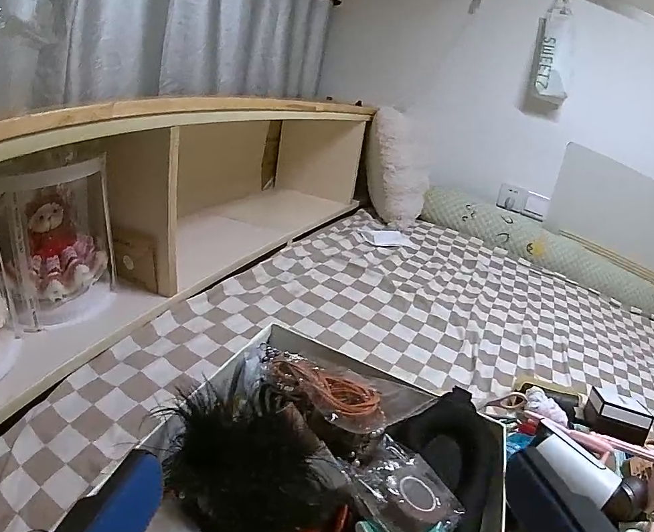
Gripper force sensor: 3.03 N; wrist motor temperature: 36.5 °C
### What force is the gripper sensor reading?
3.03 N

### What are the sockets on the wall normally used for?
They are normally used to plug in electrical devices for power.

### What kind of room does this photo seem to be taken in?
It seems to be taken in a bedroom.

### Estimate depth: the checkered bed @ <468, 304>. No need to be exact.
About 0.82 meters

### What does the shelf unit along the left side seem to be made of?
The shelf unit seems to be made of light-coloured wood.

